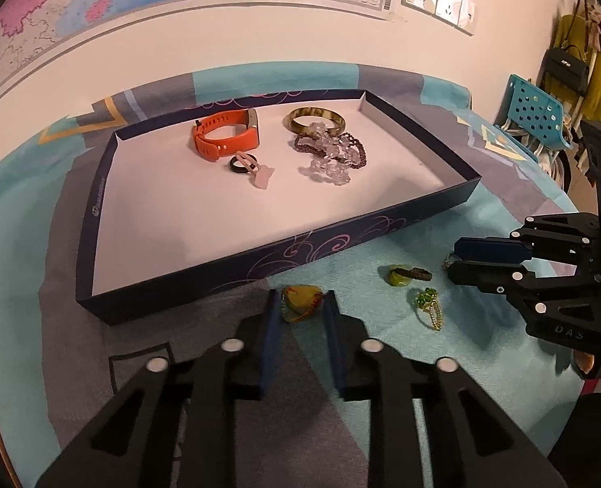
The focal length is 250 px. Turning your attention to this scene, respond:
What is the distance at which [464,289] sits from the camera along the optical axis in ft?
0.464

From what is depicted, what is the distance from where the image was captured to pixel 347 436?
0.090m

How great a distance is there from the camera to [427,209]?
162mm

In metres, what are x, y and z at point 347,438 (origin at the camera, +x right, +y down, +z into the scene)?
(0.022, 0.091, 0.089)

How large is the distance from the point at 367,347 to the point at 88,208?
174mm

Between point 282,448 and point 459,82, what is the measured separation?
718 mm

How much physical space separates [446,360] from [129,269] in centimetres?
16.6

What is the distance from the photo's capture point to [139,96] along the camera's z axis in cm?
22.2

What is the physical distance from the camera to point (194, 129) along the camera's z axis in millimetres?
199

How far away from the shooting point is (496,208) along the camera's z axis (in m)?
0.198

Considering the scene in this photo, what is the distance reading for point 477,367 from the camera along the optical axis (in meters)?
0.109

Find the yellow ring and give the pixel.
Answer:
[301,302]

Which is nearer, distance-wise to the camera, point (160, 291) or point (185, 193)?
point (160, 291)

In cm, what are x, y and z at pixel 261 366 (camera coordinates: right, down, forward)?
(-1.3, 4.0, 7.4)

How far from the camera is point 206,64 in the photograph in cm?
24.9

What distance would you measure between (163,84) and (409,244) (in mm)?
326

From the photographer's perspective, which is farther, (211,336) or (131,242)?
(131,242)

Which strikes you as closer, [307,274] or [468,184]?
[307,274]
